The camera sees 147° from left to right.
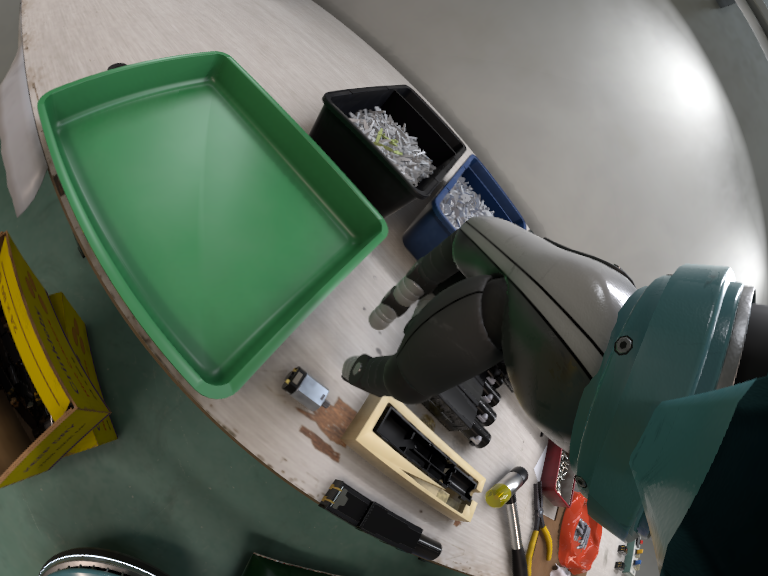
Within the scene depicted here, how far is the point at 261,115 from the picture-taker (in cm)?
23.6

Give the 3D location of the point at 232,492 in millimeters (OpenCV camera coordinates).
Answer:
(-431, 581, 638)

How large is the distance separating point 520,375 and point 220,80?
1.153 feet

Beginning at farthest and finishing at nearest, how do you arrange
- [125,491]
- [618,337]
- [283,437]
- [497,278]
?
[125,491] > [283,437] > [497,278] > [618,337]

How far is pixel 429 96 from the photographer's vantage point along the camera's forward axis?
0.647 meters

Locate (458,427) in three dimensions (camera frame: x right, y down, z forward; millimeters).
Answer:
(66, 124, 241)

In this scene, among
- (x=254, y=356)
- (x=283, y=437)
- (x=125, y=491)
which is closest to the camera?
(x=254, y=356)

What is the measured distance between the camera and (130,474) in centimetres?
47.7

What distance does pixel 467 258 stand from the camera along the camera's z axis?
11.0cm

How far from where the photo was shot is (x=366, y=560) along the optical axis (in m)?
0.754

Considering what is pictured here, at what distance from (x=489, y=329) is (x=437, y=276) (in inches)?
3.01

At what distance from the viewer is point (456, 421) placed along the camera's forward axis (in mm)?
238

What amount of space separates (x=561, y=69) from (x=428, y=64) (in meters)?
0.323

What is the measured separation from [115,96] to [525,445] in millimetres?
584

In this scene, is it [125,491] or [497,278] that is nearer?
[497,278]

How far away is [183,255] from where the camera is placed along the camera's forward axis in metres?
0.164

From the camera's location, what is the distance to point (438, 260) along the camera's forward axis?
0.149m

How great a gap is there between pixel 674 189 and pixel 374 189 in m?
0.765

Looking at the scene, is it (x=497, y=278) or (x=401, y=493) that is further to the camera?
(x=401, y=493)

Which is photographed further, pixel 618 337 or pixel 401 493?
pixel 401 493

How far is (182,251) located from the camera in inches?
6.47

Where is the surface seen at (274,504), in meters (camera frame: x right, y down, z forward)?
(-0.328, 0.648, 0.694)

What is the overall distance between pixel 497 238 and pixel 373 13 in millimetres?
837
